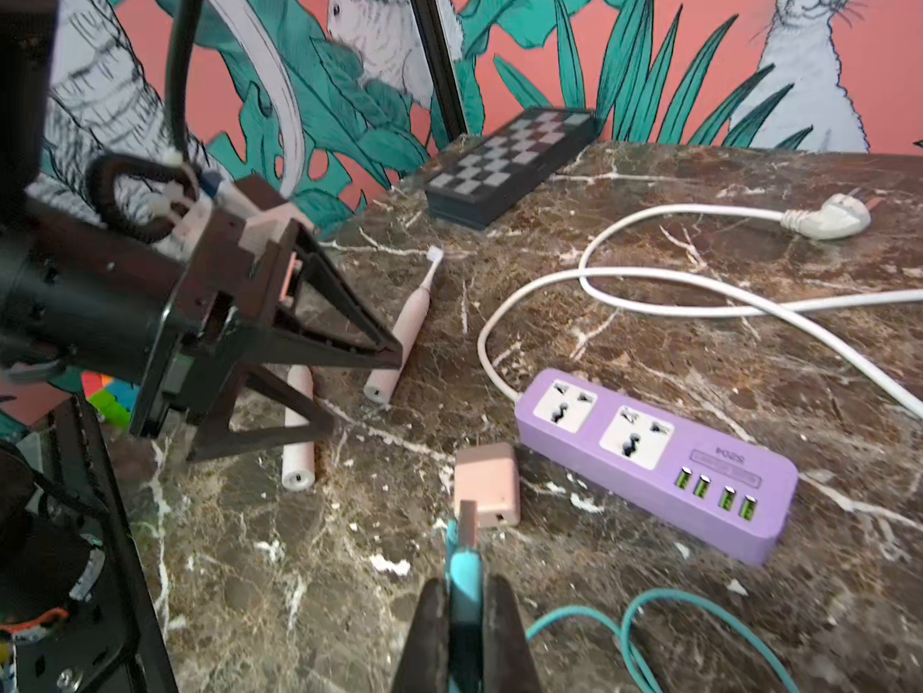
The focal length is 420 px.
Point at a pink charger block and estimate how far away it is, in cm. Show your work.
Location: (487, 473)
Opposite edges: (454, 486), (518, 484)
Size in pixels = sqrt((518 - 454)**2 + (486 - 484)**2) = 64 px
Real size ~ 4.2 cm
Distance = focal length * real size / size in pixels = 420 * 4.2 / 64 = 27.6 cm
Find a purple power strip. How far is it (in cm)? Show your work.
Location: (699, 478)
Opposite edges: (632, 501), (675, 415)
Size in pixels = sqrt((675 - 632)**2 + (501 - 415)**2) = 96 px
Real size ~ 5.5 cm
Distance = focal length * real size / size in pixels = 420 * 5.5 / 96 = 24.1 cm
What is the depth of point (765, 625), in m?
0.21
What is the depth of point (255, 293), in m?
0.16
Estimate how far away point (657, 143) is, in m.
0.56
